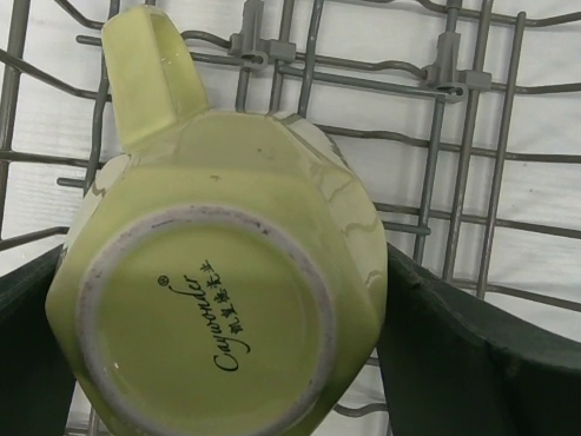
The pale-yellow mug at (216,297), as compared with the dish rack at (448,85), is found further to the left in the image.
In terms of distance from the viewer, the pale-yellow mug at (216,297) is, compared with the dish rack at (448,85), closer.
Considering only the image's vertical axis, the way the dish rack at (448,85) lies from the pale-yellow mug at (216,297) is up.
